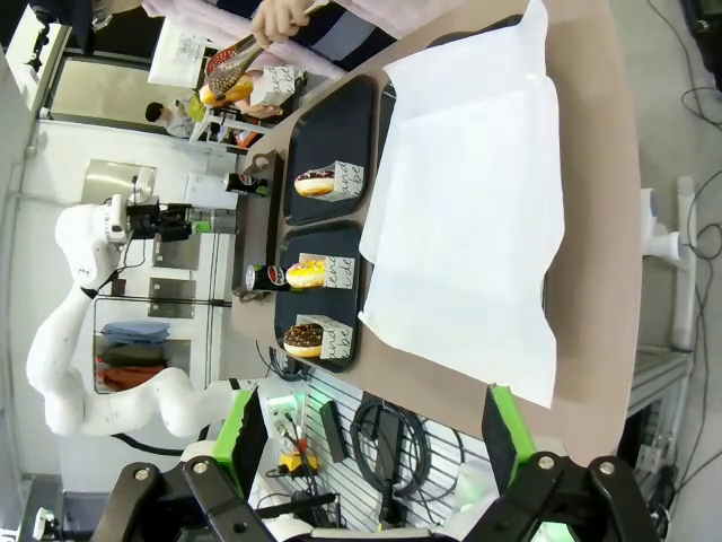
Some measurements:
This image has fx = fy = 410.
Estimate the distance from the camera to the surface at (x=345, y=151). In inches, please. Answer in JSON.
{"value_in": 29.1}

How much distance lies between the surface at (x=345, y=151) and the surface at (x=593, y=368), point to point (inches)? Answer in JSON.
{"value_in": 22.5}

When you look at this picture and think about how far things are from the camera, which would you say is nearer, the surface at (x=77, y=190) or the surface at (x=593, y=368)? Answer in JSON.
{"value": "surface at (x=593, y=368)"}

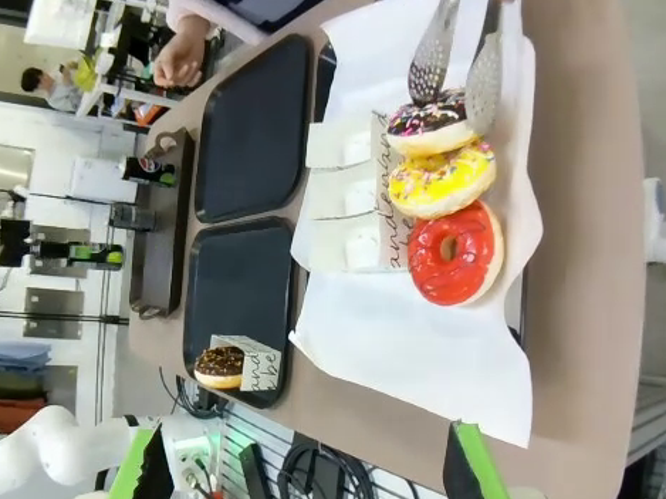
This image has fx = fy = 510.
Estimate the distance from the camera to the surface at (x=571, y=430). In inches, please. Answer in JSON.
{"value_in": 13.9}

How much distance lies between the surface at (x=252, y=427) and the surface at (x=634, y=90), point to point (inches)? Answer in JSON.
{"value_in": 35.2}

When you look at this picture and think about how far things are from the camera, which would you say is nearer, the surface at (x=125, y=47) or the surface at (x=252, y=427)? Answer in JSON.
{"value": "surface at (x=252, y=427)"}

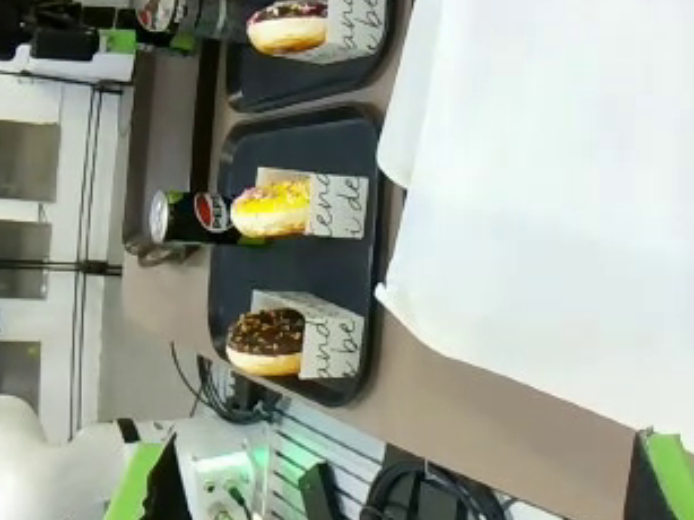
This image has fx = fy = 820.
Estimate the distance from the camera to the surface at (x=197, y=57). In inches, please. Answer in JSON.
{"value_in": 41.4}

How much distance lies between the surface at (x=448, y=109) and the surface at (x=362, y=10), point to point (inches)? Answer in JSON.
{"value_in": 6.9}

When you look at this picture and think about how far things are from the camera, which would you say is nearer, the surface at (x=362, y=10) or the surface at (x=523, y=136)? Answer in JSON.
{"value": "surface at (x=523, y=136)"}

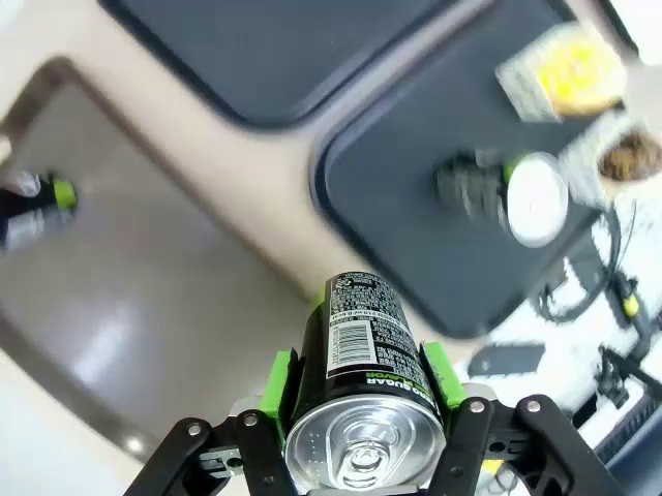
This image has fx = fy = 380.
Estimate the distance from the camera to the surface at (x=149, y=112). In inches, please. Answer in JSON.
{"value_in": 10.4}

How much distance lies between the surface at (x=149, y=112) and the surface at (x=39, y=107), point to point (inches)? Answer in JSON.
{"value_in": 4.4}

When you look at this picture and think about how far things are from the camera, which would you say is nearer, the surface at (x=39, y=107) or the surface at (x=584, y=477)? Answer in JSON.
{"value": "surface at (x=584, y=477)"}

